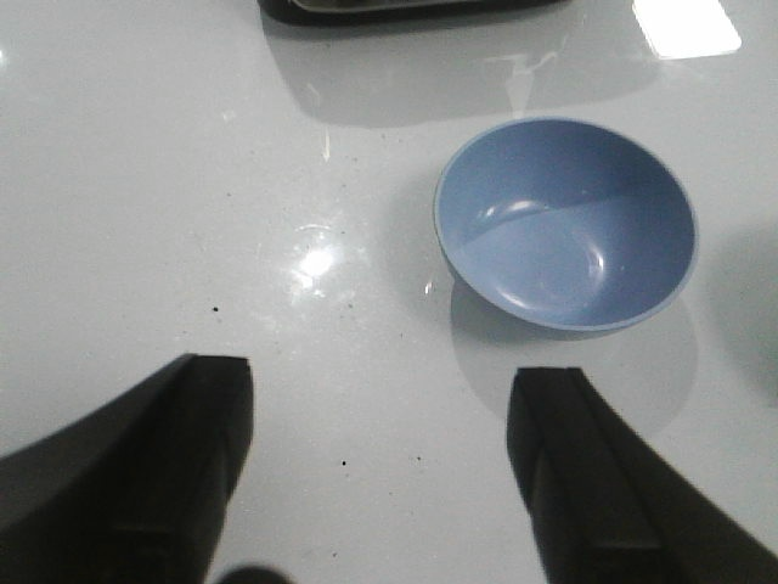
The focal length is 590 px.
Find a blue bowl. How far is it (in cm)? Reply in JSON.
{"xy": [568, 224], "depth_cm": 36.6}
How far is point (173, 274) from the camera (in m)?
0.359
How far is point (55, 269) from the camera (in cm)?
36.1
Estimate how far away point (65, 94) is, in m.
0.436
